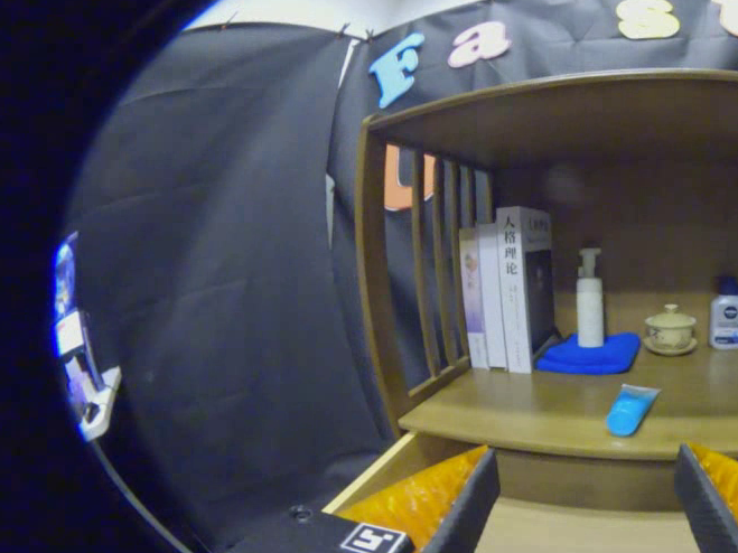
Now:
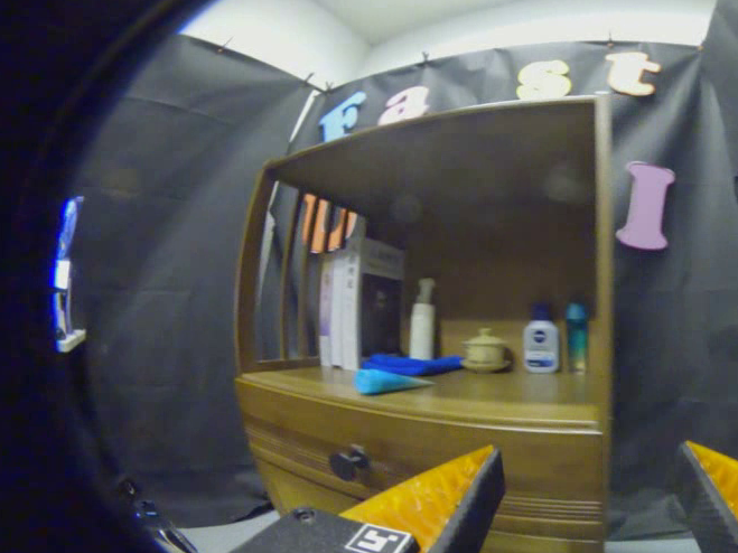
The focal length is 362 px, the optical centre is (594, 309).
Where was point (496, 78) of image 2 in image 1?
[589, 13]
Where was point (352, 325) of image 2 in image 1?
[520, 319]
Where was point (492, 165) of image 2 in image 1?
[714, 124]
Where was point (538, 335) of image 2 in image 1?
[729, 311]
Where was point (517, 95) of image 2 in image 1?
[621, 31]
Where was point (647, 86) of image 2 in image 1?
out of view
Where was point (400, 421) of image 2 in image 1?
hidden
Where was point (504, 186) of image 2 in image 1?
[704, 145]
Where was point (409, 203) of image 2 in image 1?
[564, 157]
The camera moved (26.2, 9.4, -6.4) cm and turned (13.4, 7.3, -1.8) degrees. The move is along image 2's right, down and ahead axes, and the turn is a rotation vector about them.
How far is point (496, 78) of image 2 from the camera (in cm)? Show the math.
Match in image 1: (589, 13)
Lens distortion: too large to triangulate
Depth ≈ 102.5 cm
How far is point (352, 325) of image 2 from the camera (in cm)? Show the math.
Match in image 1: (520, 319)
Lens distortion: too large to triangulate
Depth ≈ 53.5 cm
